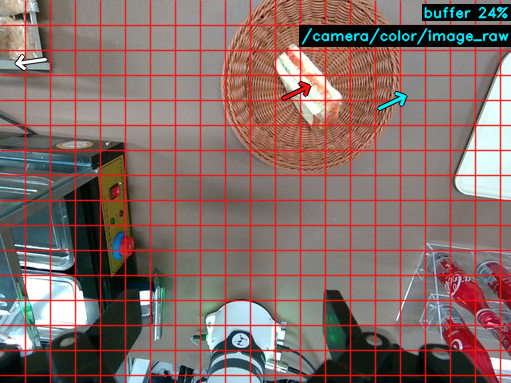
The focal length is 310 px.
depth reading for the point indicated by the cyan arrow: 551 mm.
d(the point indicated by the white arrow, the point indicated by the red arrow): 495 mm.
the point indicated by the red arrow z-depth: 463 mm.
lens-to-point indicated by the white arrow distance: 527 mm.
